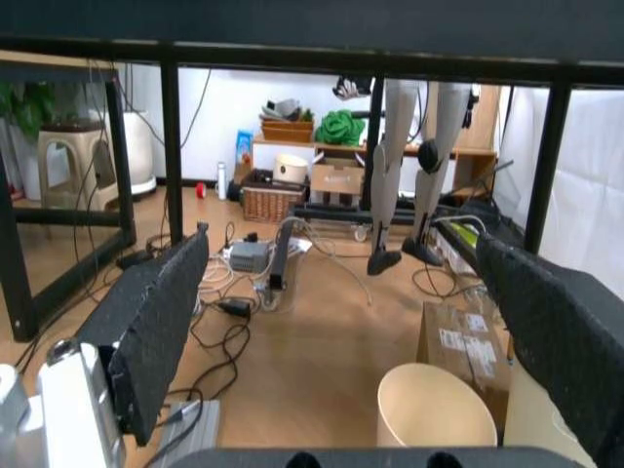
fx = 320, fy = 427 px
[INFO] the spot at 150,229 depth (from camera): 2.01m
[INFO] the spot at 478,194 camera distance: 2.40m
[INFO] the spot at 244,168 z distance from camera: 2.49m
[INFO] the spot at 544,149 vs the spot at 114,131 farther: the spot at 114,131
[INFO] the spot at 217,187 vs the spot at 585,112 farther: the spot at 217,187
